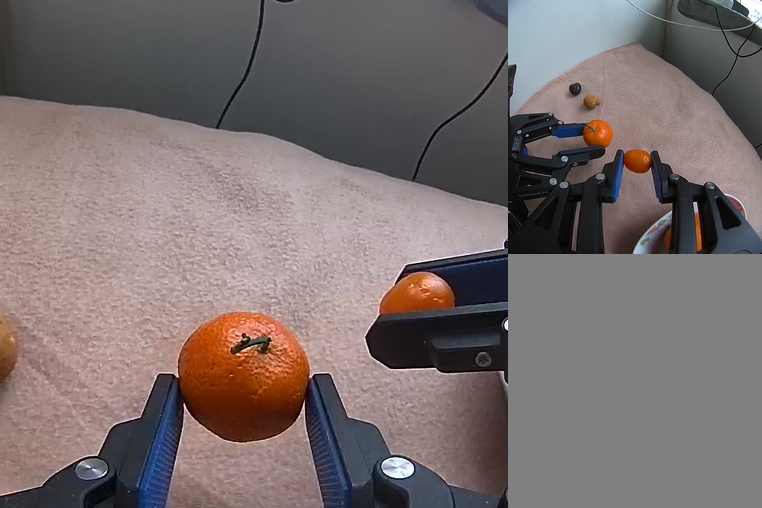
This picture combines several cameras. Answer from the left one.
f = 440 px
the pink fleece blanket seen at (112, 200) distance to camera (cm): 22.0
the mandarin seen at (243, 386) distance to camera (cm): 10.4
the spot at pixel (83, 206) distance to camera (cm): 21.1
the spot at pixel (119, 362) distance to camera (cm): 15.8
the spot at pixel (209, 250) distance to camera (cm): 21.7
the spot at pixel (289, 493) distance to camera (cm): 13.9
